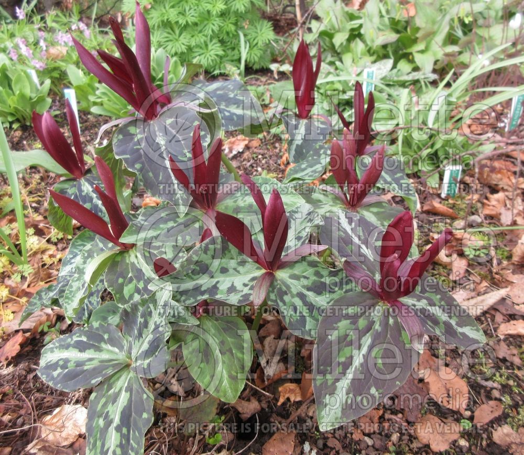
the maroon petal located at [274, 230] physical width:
1.7 cm.
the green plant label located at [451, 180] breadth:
1.9 cm.
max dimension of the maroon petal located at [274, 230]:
5.7 cm.
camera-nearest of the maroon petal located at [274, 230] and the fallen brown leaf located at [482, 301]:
The maroon petal.
